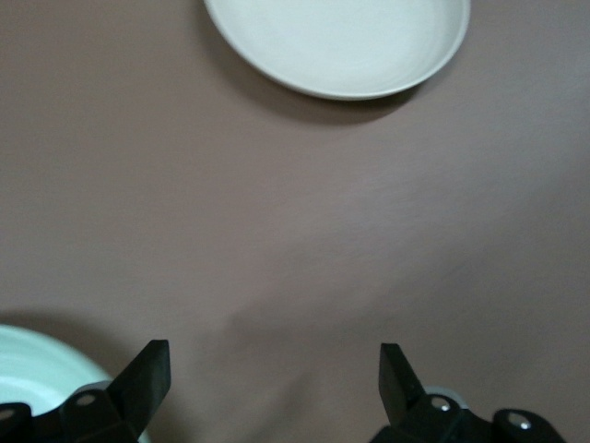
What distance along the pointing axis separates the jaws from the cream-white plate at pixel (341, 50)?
The fingertips would draw even with the cream-white plate at pixel (341, 50) after a forward move of 12.8 centimetres.
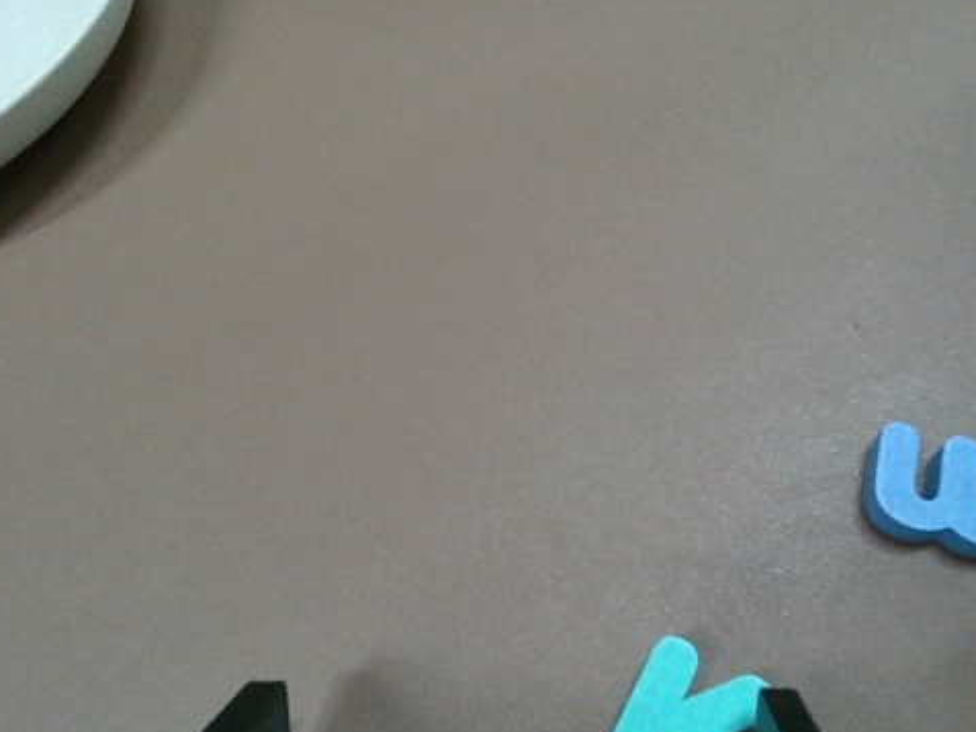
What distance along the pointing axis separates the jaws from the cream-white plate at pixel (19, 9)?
The fingertips would draw even with the cream-white plate at pixel (19, 9) after a forward move of 9.3 centimetres.
